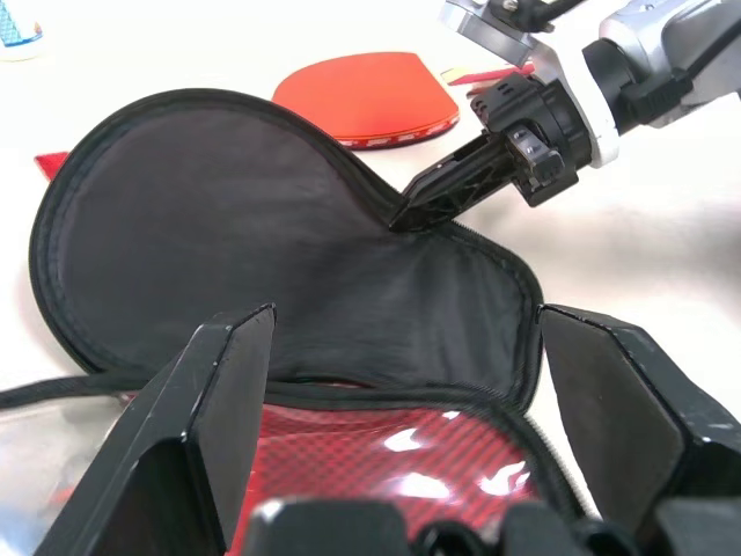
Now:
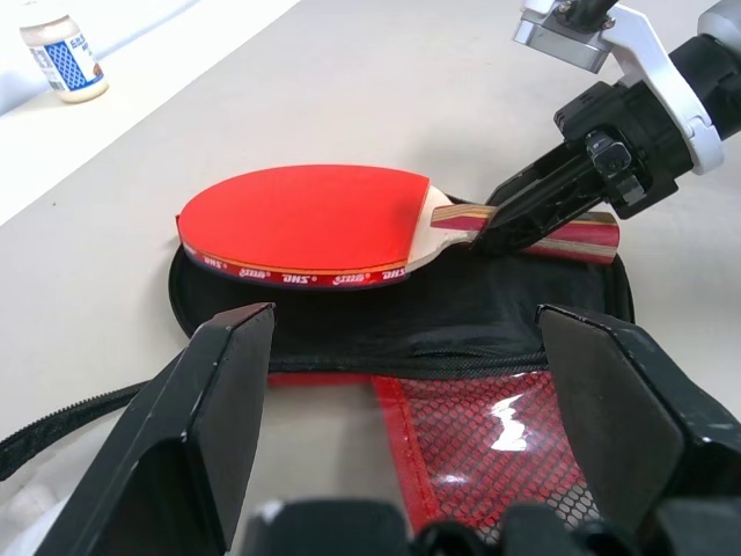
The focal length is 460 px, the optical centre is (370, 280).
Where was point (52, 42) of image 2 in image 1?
out of view
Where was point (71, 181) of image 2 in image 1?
out of view
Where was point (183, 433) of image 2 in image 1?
on the gripper
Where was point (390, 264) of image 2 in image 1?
moved
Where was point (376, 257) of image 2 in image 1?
moved
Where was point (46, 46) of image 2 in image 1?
out of view
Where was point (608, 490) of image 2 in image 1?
on the gripper
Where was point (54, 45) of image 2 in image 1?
out of view
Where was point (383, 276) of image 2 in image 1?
moved
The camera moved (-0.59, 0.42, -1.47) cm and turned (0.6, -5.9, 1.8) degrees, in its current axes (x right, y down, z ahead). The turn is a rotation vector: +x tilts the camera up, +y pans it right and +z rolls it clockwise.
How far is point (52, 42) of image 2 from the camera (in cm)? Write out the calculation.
In image 1: out of view, so can't triangulate
Estimated depth ≈ 49.0 cm
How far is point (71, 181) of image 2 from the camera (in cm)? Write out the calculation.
In image 1: out of view, so can't triangulate
Estimated depth ≈ 38.8 cm
